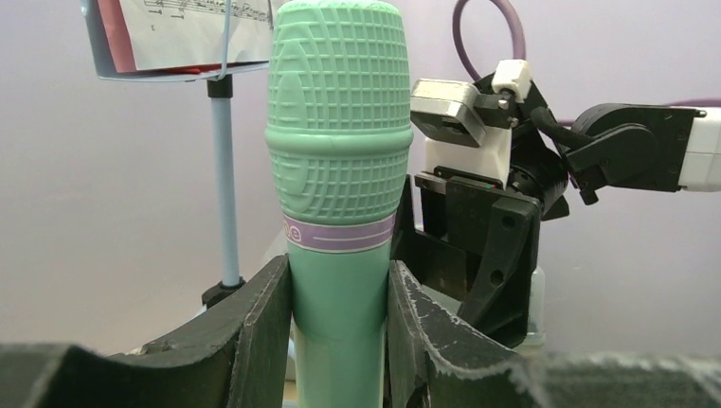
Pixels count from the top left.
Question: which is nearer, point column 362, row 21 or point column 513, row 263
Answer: point column 362, row 21

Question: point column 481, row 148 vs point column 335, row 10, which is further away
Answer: point column 481, row 148

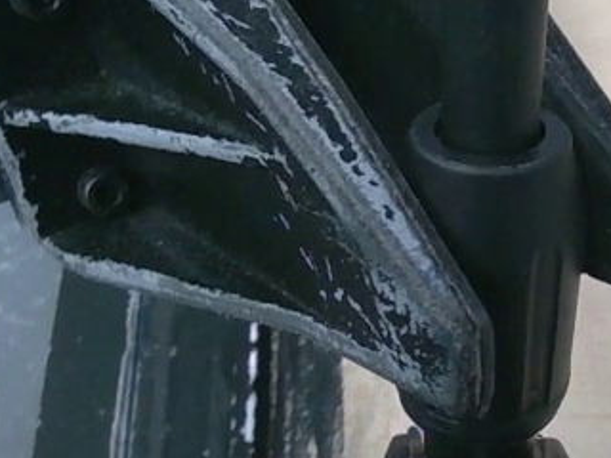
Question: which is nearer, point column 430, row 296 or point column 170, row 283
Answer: point column 430, row 296

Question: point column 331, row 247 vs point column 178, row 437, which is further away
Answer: point column 178, row 437

